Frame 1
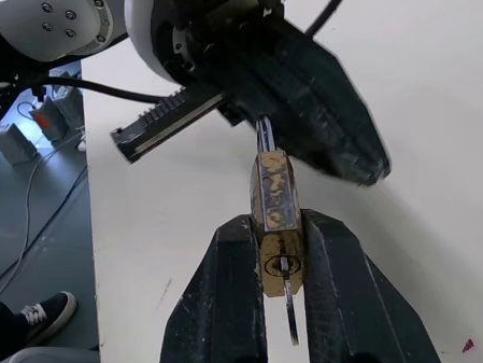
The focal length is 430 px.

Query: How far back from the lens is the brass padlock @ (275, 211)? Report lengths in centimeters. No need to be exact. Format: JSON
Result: {"result_cm": 9}
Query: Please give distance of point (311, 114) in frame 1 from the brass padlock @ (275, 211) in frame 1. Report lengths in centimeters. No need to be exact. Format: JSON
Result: {"result_cm": 4}
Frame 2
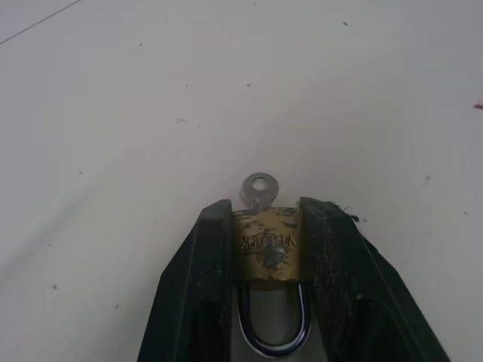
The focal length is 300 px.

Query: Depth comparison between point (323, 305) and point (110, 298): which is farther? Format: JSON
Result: {"result": "point (110, 298)"}
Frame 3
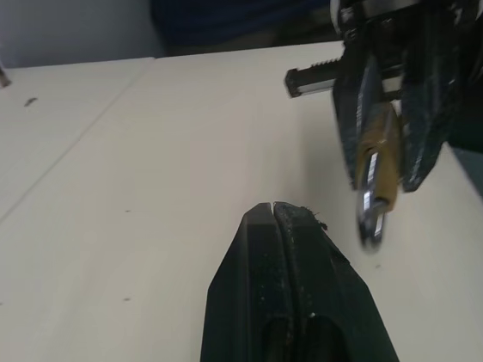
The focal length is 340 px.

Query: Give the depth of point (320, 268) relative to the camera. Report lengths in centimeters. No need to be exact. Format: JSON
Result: {"result_cm": 7}
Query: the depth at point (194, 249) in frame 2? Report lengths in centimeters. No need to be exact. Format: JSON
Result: {"result_cm": 7}
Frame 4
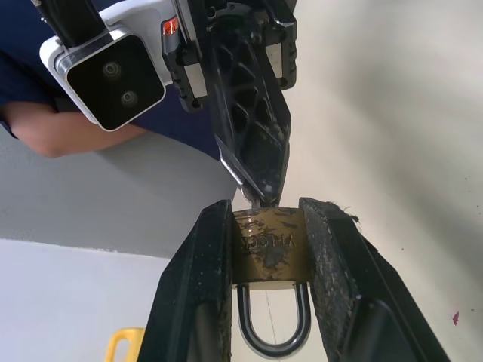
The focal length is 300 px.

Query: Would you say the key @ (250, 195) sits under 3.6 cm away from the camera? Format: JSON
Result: {"result": false}
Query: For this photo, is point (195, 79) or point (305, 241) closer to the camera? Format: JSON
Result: {"result": "point (305, 241)"}
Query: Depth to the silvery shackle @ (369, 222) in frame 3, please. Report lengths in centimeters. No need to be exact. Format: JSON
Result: {"result_cm": 9}
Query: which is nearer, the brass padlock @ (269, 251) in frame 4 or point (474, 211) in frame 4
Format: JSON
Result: {"result": "brass padlock @ (269, 251) in frame 4"}
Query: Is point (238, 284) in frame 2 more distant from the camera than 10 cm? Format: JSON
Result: {"result": false}
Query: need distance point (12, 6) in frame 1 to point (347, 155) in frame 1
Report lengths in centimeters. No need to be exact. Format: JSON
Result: {"result_cm": 19}
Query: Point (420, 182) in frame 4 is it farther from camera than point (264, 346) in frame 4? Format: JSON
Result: {"result": true}
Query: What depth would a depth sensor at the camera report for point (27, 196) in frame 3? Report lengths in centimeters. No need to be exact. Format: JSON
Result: {"result_cm": 32}
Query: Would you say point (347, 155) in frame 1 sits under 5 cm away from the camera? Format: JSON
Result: {"result": false}
